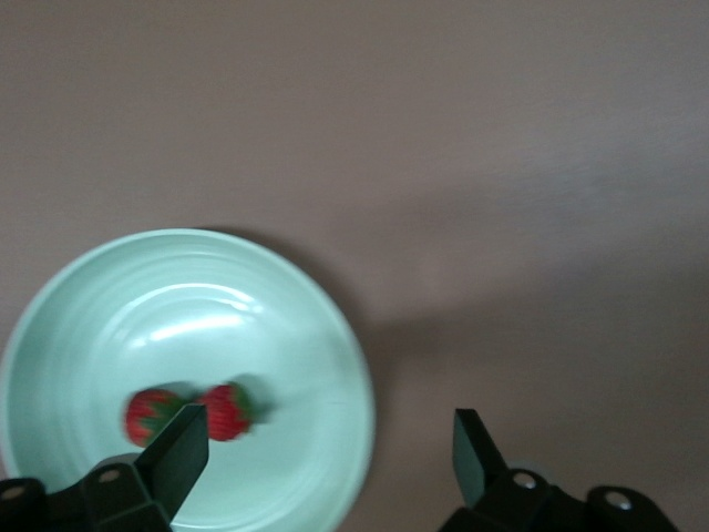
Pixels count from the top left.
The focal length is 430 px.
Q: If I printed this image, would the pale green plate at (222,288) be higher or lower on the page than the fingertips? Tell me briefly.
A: The pale green plate at (222,288) is higher in the image.
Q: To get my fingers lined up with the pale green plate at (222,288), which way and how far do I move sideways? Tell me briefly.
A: Looks like 67mm left.
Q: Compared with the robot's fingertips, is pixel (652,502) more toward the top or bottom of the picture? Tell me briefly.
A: Pixel (652,502) is nearer the bottom of the picture than the robot's fingertips.
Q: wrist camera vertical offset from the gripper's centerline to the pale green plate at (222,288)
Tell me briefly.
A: Should be 45mm up.
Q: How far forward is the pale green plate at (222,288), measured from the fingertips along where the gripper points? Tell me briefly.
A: Looks like 83mm.
